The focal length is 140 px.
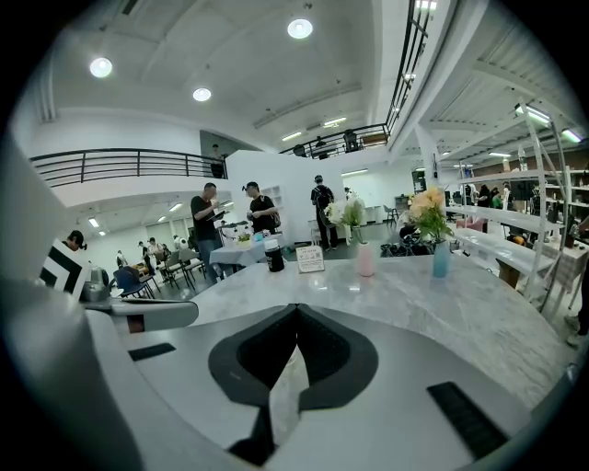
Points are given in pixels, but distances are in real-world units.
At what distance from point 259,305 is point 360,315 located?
0.32 metres

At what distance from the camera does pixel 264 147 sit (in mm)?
6299

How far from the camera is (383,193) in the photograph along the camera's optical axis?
465.4 centimetres

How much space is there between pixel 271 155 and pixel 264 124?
128.96 inches

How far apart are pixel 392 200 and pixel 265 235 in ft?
16.55

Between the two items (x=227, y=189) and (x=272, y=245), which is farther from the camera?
(x=227, y=189)

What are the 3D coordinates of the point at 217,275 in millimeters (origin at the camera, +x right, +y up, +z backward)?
(-1093, -519, -1723)

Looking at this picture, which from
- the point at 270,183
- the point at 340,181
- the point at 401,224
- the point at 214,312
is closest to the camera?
the point at 214,312

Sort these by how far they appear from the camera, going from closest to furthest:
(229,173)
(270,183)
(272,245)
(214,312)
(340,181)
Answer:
(214,312) < (272,245) < (340,181) < (270,183) < (229,173)

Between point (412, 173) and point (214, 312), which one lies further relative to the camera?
point (412, 173)

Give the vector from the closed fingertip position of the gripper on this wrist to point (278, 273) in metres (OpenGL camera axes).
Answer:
(-0.087, -0.126, -0.568)

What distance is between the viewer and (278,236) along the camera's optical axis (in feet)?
5.99

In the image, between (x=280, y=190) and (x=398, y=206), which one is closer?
(x=280, y=190)

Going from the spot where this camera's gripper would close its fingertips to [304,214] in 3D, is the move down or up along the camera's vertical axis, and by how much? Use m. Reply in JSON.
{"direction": "up", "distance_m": 0.681}

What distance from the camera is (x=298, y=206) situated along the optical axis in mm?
3775

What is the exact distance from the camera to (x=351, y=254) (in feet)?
8.89

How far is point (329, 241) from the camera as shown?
3.29 meters

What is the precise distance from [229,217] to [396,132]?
245.80 inches

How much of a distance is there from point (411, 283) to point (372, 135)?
5.76 metres

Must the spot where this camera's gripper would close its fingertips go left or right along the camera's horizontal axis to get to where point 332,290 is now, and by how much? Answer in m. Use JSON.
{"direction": "right", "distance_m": 0.128}

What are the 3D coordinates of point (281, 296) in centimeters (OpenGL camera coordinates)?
(-5.8, -21.1, -47.2)

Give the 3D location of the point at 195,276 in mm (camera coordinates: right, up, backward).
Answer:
(-2601, -990, -3027)

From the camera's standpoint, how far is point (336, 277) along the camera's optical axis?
53.3 centimetres

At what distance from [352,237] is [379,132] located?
408.5 cm

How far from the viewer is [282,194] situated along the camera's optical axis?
387.2cm

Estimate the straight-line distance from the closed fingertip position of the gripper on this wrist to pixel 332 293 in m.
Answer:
0.37

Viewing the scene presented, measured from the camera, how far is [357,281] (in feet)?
1.52
